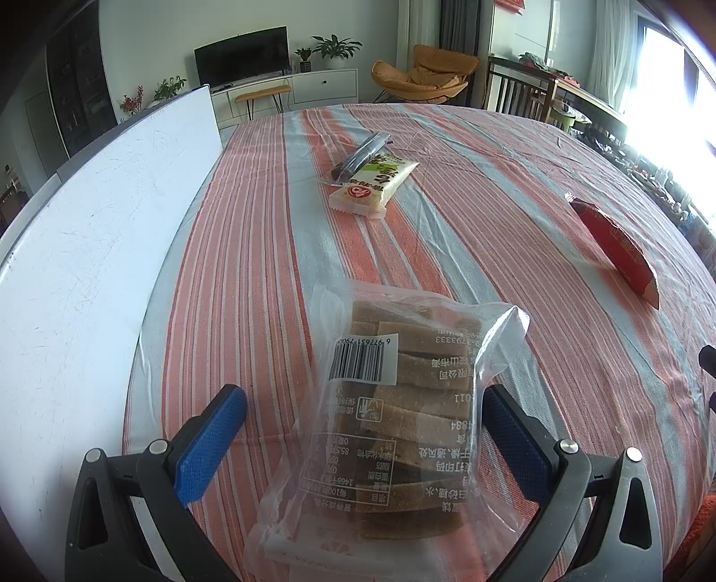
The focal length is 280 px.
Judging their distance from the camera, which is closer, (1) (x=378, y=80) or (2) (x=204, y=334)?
(2) (x=204, y=334)

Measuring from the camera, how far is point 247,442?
0.097 meters

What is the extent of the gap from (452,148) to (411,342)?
0.277m

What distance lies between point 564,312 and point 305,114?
438 mm

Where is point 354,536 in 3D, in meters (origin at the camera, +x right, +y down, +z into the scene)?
(-0.002, 0.066, 0.059)

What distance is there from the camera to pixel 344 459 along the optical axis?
0.238 feet

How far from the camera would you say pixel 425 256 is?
15.8cm

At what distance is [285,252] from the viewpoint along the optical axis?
0.161 m

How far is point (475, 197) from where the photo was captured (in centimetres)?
20.3

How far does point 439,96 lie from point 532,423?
6.351ft

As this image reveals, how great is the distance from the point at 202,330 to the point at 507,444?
149 mm

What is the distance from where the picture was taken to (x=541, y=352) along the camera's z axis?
0.395 feet

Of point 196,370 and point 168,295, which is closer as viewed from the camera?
point 196,370

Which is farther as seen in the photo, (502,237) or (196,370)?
(502,237)

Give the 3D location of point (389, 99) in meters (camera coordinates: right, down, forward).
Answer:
(0.194, -1.528, 1.587)

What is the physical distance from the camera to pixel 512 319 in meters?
0.132

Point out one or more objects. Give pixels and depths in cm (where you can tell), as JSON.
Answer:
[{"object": "cream-and-green snack packet", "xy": [374, 181], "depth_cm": 18.1}, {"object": "striped tablecloth", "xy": [251, 251], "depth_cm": 16.2}, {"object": "red snack packet", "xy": [620, 249]}, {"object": "white board", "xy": [90, 251]}, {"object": "dark wrapper", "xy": [363, 155], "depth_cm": 21.4}]

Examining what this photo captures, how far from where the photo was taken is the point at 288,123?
329mm
